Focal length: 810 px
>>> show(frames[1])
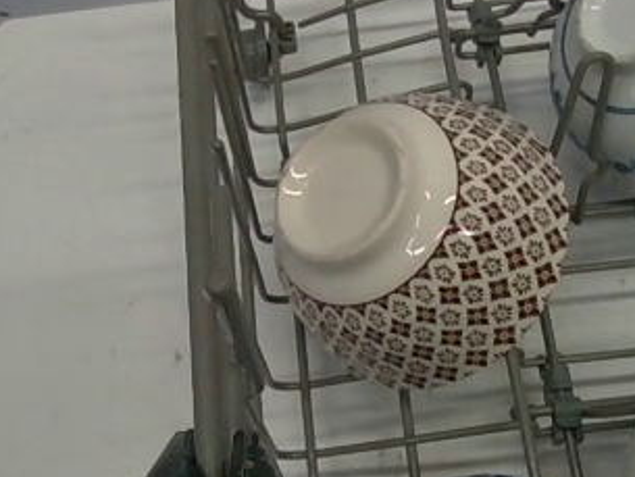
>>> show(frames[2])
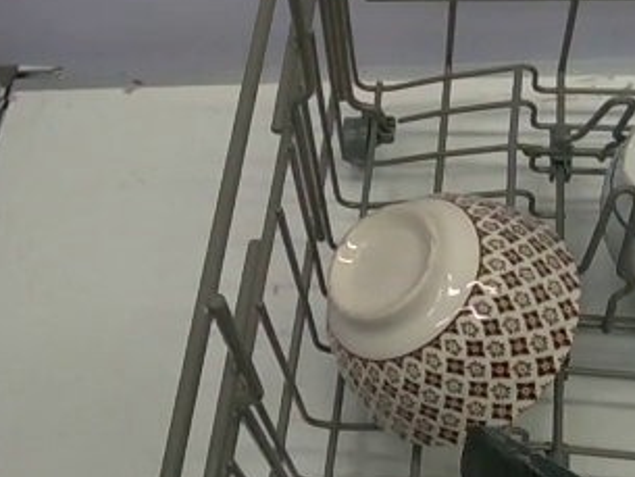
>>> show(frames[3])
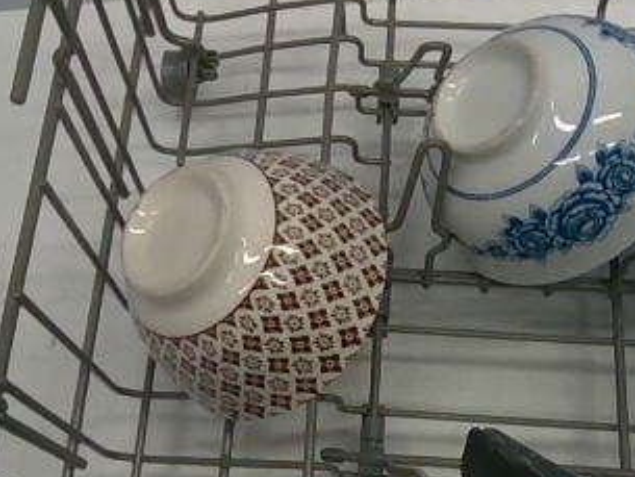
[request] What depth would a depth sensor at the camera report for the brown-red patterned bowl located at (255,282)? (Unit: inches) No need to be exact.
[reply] 10
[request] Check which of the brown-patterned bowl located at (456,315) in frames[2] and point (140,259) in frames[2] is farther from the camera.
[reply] point (140,259) in frames[2]
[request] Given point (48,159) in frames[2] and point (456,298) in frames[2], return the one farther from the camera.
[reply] point (48,159) in frames[2]
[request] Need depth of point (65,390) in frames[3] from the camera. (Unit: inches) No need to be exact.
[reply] 15
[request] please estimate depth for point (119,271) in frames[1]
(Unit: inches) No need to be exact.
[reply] 16
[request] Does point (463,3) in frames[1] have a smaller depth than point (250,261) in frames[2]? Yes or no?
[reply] No
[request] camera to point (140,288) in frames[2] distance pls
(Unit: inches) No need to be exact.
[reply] 19
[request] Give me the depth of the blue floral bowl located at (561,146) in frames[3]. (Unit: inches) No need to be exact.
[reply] 12
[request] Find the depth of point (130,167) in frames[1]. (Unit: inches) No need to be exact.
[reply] 17
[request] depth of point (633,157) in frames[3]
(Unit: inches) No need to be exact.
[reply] 12
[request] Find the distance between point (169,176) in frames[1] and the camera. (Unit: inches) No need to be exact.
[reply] 17
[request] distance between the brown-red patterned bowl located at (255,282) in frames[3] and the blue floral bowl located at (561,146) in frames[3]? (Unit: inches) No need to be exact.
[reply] 5
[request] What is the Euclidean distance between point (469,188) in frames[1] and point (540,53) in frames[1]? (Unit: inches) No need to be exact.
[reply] 8
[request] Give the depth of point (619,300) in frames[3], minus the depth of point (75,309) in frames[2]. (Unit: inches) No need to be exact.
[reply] -4
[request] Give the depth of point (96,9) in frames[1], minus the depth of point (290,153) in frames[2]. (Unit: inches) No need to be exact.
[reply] 6
